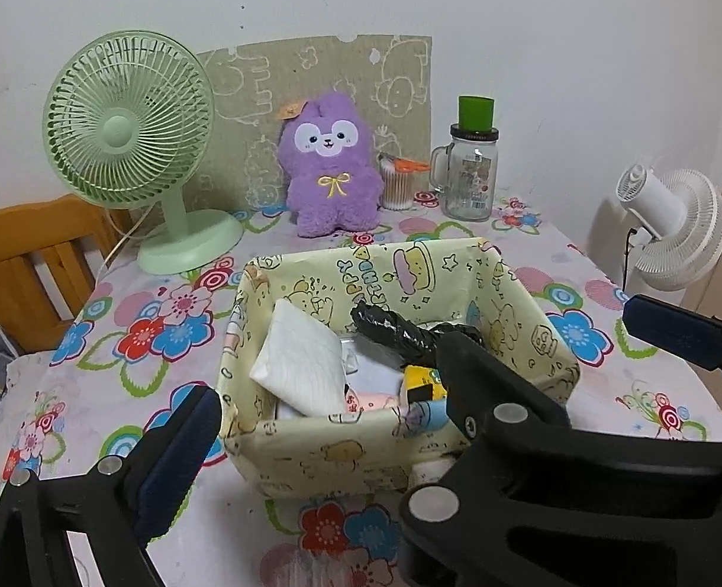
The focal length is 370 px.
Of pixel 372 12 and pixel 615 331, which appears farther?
pixel 372 12

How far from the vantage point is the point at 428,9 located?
1.477 ft

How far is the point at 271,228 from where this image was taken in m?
0.54

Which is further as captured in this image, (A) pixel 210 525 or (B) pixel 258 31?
(B) pixel 258 31

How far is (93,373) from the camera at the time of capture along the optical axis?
0.986 ft

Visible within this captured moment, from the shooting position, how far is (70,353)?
322 millimetres

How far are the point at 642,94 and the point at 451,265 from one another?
2.549ft

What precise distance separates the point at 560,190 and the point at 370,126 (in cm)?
43.6

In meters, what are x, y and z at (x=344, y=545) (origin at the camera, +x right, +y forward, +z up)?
(-0.010, 0.188, -0.157)

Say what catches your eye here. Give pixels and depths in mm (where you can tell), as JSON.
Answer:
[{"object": "wooden chair", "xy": [2, 260]}, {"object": "yellow cartoon-print fabric basket", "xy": [357, 455], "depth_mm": 169}]

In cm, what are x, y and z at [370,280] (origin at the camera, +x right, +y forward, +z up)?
(0.8, 28.9, 1.0)

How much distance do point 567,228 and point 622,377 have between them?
1.888ft

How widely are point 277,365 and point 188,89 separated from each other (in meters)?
0.31

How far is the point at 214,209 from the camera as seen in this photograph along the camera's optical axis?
1.830 ft

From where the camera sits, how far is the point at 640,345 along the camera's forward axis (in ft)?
0.98

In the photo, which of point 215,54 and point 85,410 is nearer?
point 85,410

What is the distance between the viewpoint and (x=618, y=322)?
333mm

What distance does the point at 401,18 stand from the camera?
456 millimetres
